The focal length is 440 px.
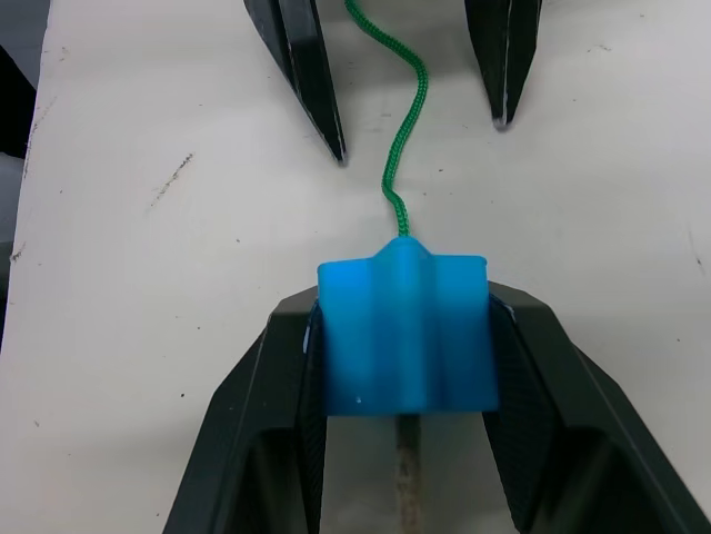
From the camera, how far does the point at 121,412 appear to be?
0.318 feet

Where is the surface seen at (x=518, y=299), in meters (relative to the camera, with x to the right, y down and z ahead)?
(0.029, 0.007, 0.078)

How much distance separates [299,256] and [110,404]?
0.054m

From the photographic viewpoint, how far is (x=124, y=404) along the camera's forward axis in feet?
0.320

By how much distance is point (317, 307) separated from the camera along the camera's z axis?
8.1cm

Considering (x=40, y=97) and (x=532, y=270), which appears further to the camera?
(x=40, y=97)

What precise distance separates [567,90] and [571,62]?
1.0 cm

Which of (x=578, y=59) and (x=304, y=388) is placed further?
(x=578, y=59)

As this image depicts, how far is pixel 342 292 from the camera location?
82mm

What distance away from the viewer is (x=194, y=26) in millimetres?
139

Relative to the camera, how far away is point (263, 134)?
4.78 inches

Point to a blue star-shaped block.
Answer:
[406, 339]

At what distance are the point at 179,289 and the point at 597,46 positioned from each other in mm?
134

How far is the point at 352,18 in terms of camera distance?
0.441 feet

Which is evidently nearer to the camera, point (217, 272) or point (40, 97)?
point (217, 272)

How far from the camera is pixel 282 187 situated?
0.377ft

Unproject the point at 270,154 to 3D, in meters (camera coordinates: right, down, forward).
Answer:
(-0.023, -0.030, 0.119)

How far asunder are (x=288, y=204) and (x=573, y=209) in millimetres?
72
